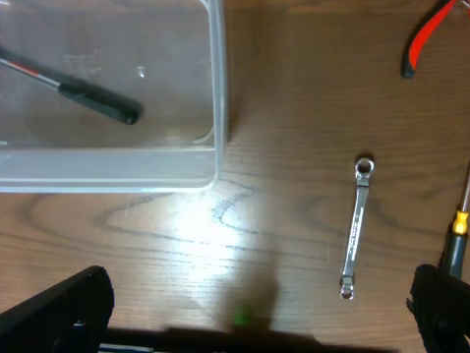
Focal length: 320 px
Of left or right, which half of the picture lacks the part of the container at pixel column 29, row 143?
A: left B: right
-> B
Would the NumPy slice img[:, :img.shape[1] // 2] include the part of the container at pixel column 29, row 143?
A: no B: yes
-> B
